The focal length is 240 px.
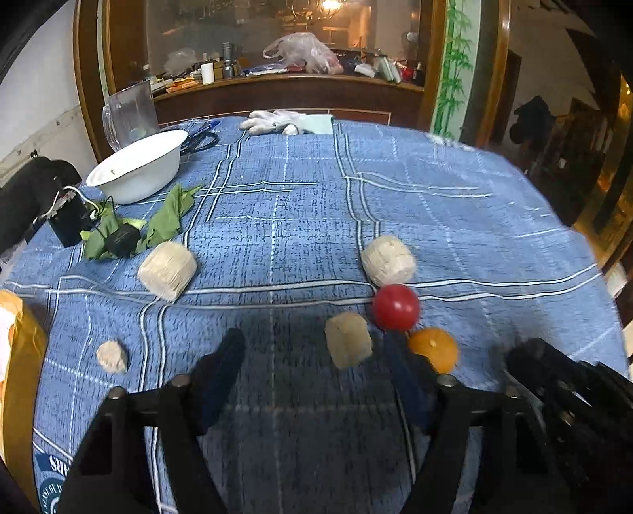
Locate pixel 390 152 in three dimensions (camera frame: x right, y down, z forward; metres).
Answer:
(0.112, -0.169, 0.318)

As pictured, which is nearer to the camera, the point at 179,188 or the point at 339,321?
the point at 339,321

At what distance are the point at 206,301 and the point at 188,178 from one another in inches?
7.83

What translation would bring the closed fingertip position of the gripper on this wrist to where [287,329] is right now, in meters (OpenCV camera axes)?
(-0.015, 0.002, 0.011)

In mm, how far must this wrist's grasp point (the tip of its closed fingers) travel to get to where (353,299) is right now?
39

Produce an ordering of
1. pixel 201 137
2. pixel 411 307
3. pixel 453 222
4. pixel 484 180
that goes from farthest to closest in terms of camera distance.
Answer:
pixel 201 137, pixel 484 180, pixel 453 222, pixel 411 307

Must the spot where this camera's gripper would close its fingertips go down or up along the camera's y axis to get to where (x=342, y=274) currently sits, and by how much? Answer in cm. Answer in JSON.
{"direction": "up", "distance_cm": 3.0}

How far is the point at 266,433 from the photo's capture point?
101 millimetres

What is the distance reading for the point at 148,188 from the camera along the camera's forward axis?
0.228 metres

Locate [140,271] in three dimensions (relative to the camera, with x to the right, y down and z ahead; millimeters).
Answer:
(-118, 3, 136)

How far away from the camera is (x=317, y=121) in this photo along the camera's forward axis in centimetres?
35.5

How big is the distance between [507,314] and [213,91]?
2.857 feet

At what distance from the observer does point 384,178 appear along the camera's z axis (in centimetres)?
26.7

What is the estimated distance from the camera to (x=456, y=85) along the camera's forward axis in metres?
0.616

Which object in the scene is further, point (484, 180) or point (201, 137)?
point (201, 137)

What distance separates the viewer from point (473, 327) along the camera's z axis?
0.141 metres

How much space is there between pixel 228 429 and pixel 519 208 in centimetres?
40.0

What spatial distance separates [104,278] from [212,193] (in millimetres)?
144

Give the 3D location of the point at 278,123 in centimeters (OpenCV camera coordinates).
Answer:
(-5.9, -23.7, 35.1)

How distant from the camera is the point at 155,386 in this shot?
11.0 cm

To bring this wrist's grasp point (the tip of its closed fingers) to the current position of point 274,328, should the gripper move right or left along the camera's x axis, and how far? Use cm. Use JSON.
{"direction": "left", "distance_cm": 2.3}

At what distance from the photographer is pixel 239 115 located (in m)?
0.636

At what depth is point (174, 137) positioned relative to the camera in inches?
10.22

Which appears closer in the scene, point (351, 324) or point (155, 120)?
point (351, 324)

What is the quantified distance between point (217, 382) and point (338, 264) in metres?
0.122

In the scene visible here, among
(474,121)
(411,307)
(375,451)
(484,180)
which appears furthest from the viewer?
(474,121)

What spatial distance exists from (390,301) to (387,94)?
0.745 m
